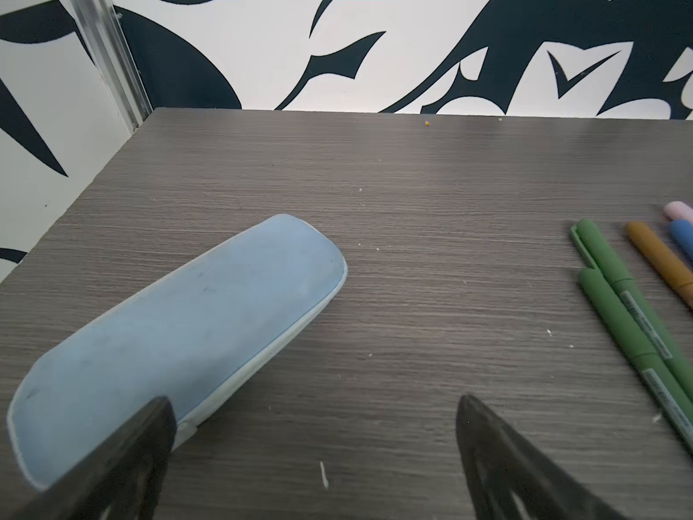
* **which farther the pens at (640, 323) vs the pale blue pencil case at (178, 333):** pens
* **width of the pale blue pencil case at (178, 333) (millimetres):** 72
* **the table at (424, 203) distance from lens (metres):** 0.273
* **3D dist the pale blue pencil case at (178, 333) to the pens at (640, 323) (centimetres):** 28.0
